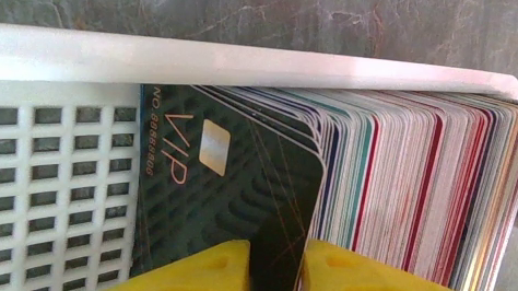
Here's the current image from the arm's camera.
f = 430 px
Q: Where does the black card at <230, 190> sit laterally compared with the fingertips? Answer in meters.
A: 0.011 to the left
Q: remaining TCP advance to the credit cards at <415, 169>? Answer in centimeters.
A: 2.2
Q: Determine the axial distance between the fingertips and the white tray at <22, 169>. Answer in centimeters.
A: 1.7
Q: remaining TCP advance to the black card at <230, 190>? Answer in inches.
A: 0.3
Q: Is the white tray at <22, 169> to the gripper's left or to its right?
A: left
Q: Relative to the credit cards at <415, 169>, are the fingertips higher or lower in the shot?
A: lower
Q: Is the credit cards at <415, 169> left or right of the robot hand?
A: right
